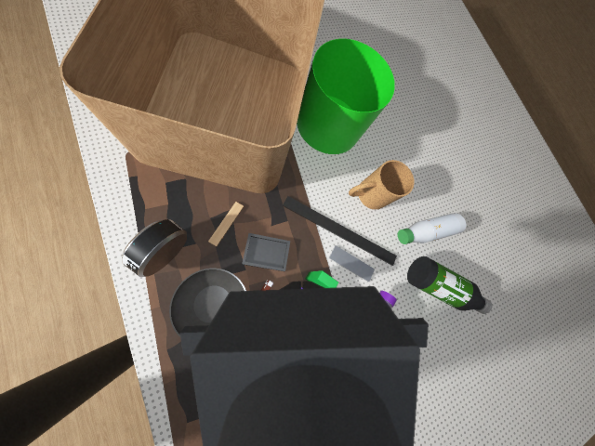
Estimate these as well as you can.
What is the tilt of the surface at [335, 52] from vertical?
0 degrees.

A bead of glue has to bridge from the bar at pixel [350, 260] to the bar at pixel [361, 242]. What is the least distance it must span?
2.0 centimetres.

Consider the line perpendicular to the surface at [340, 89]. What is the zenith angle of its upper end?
90 degrees.

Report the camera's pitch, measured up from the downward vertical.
18 degrees.

